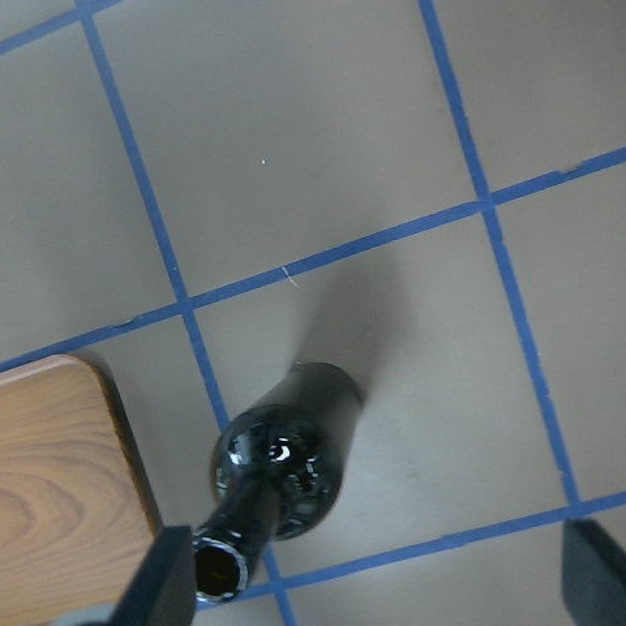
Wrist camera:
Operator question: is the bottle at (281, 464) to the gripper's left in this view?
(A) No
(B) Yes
(B)
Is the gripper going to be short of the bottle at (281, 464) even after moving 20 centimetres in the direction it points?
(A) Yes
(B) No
(B)
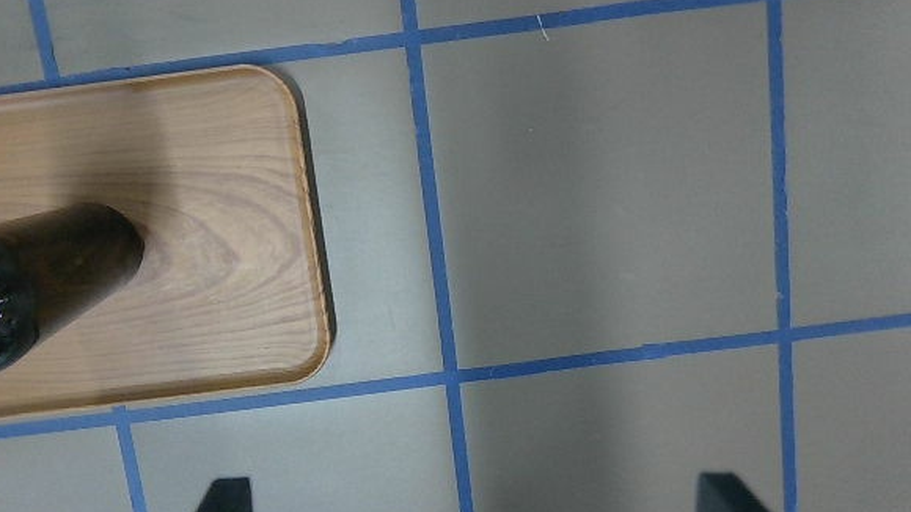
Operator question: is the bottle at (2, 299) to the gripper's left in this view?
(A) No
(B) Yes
(B)
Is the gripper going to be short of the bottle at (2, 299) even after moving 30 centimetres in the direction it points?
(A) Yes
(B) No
(B)
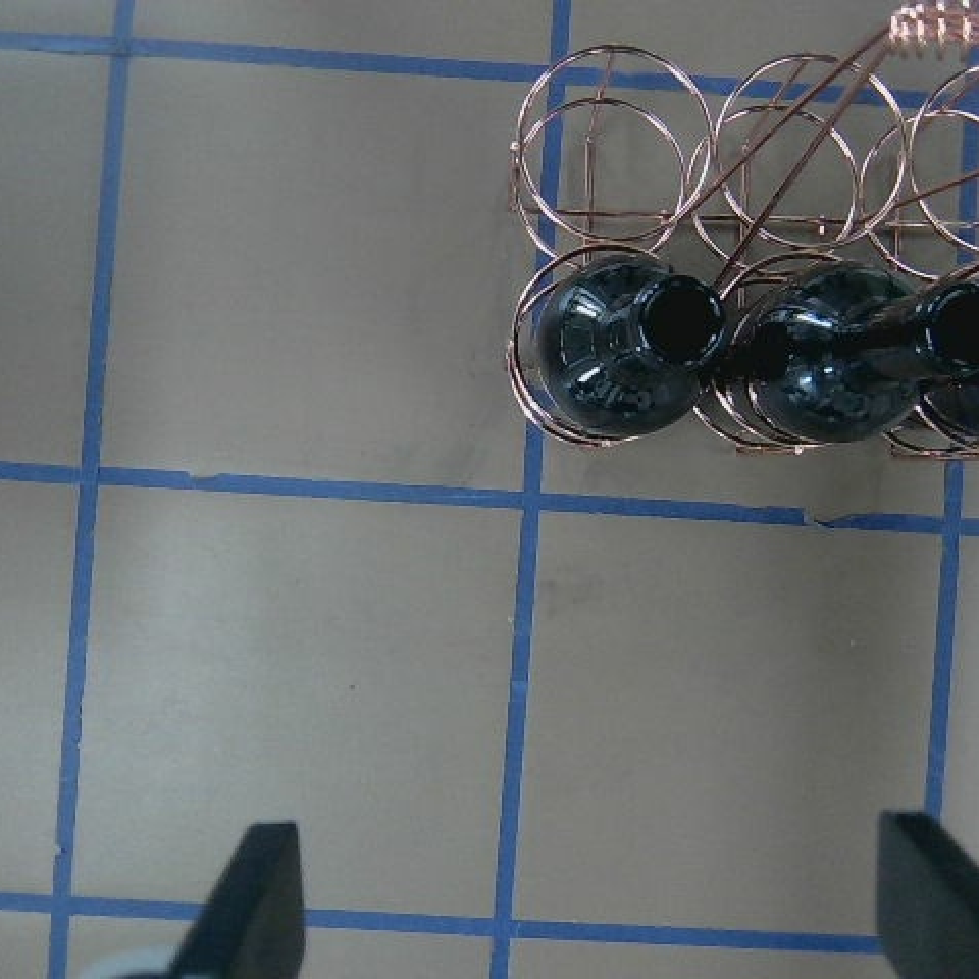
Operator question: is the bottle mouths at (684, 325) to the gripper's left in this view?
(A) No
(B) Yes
(A)
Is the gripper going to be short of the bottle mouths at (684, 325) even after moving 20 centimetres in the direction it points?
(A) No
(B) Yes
(A)
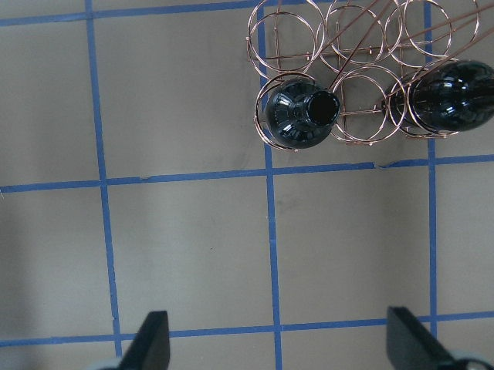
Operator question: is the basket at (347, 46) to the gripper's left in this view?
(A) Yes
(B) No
(B)
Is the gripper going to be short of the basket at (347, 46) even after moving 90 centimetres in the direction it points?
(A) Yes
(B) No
(B)
